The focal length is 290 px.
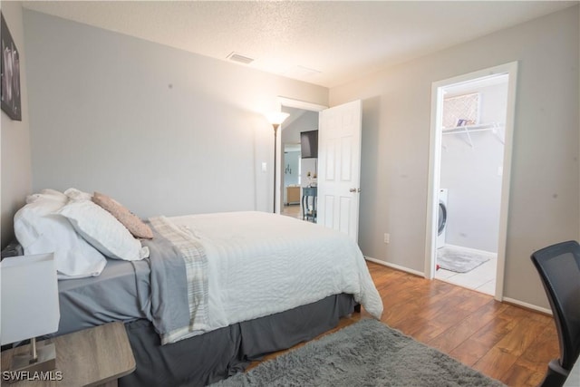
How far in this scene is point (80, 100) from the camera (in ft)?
8.41

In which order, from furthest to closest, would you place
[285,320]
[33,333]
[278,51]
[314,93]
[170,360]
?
1. [314,93]
2. [278,51]
3. [285,320]
4. [170,360]
5. [33,333]

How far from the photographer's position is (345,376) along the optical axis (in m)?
1.62

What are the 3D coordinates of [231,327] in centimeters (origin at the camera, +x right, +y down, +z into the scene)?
(-34, 78, 171)

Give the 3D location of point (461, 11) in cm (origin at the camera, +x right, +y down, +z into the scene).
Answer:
(133, -141, 226)

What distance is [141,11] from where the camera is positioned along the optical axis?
232 cm

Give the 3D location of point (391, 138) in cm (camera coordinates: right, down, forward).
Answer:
(122, -67, 351)

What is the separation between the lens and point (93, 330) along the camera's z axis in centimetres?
124

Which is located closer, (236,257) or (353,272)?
(236,257)

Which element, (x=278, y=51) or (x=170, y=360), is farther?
(x=278, y=51)

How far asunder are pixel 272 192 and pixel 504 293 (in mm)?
2612

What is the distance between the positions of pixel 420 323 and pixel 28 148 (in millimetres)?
3344

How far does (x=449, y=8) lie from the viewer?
7.29 ft

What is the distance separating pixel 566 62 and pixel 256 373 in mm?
3136

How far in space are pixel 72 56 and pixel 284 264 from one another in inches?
99.8

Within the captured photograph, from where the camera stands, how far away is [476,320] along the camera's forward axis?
2283 mm

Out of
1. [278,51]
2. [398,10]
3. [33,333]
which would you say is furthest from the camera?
[278,51]

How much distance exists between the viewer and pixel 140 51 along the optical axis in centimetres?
281

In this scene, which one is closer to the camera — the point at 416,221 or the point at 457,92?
the point at 416,221

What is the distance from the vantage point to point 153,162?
9.62 ft

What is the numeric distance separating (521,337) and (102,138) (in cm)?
372

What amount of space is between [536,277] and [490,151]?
7.04ft

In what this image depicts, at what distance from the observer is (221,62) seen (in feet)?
10.9
